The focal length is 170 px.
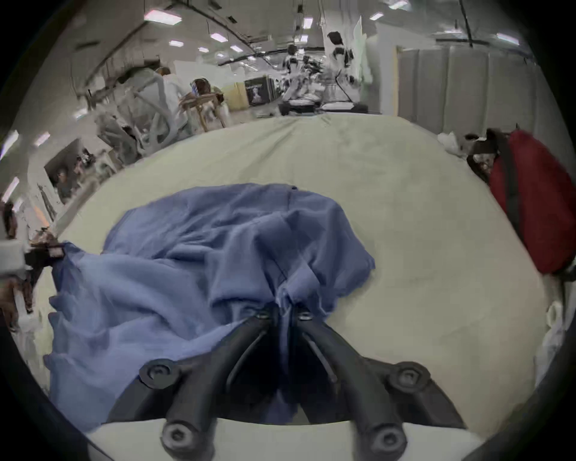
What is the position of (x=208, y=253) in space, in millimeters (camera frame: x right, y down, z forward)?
(-71, 20, 142)

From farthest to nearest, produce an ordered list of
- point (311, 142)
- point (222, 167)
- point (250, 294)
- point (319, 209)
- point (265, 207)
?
point (311, 142) → point (222, 167) → point (265, 207) → point (319, 209) → point (250, 294)

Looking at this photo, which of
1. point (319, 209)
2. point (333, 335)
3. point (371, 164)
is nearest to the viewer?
point (333, 335)

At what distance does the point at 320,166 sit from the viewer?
259 millimetres

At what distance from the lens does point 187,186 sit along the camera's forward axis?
0.271 m

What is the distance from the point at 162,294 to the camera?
0.395ft

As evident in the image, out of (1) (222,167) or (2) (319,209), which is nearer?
(2) (319,209)

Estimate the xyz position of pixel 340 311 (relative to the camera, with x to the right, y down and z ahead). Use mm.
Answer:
(36, 56, 106)

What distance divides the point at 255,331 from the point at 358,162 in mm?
283

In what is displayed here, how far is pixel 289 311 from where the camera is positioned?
0.094 m

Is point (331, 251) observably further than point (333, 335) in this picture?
Yes

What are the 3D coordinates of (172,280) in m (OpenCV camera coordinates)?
(-0.104, 0.045, 0.128)

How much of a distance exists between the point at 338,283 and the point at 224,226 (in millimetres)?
119

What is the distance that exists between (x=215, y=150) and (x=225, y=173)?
0.649 ft

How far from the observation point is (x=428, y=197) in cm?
18.1

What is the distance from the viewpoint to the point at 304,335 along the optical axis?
71mm

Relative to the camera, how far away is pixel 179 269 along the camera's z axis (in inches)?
5.33

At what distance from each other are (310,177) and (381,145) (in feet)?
0.761

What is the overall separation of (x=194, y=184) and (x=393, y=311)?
0.331 metres

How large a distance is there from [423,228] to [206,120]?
1762mm

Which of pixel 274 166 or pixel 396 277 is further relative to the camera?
pixel 274 166

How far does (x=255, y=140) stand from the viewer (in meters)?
0.415

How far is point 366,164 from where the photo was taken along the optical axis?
0.830 feet
